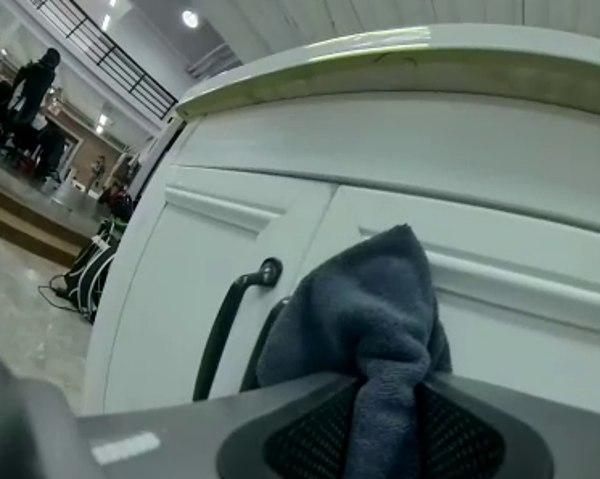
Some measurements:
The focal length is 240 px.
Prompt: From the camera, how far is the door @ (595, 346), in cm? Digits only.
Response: 4.4

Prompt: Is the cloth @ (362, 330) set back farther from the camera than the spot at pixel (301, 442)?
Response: yes

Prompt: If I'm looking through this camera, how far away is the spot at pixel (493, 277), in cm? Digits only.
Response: 8.2

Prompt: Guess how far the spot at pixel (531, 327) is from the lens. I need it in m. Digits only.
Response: 0.066

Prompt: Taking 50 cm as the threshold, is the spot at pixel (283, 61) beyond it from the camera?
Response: no

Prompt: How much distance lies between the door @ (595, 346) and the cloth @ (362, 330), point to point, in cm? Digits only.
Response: 10.6

